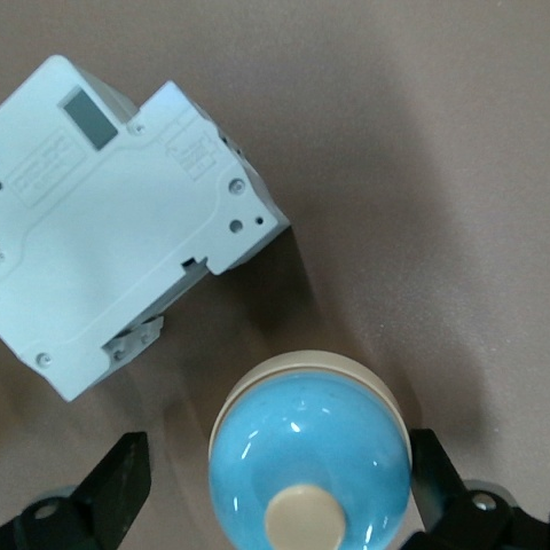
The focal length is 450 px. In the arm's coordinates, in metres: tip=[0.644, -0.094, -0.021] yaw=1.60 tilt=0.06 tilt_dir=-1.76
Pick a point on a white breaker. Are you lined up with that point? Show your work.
White breaker: at (100, 219)
Spot straight below the gripper: (279, 438)
Error right in the picture ~ -0.037 m
Error up in the picture ~ 0.080 m
Picture right, in the arm's axes = (cos(yaw), sin(yaw)) = (cos(1.60), sin(1.60)) = (-0.029, 1.000)
Picture up, in the arm's axes = (-sin(yaw), cos(yaw)) = (-1.000, -0.029)
Move = error right * picture right + error up * picture up = -0.037 * (-0.029, 1.000) + 0.080 * (-1.000, -0.029) = (-0.079, -0.039) m
Target = tip + move = (0.644, -0.094) + (-0.079, -0.039) = (0.565, -0.133) m
Length of the move = sqrt((-0.079)**2 + (-0.039)**2) = 0.088 m
Lined up (within 0.02 m)? 0.088 >= 0.02, so no
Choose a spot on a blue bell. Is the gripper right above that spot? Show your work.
Blue bell: at (308, 461)
Spot straight below the gripper: (279, 438)
Error right in the picture ~ 0.014 m
Error up in the picture ~ 0.019 m, after correcting for the viewing angle (in raw pixels, the point is below the landing spot)
Picture right, in the arm's axes = (cos(yaw), sin(yaw)) = (cos(1.60), sin(1.60)) = (-0.029, 1.000)
Picture up, in the arm's axes = (-sin(yaw), cos(yaw)) = (-1.000, -0.029)
Move = error right * picture right + error up * picture up = 0.014 * (-0.029, 1.000) + 0.019 * (-1.000, -0.029) = (-0.019, 0.013) m
Target = tip + move = (0.644, -0.094) + (-0.019, 0.013) = (0.625, -0.081) m
Length of the move = sqrt((-0.019)**2 + 0.013**2) = 0.023 m
Lined up (within 0.02 m)? 0.023 >= 0.02, so no
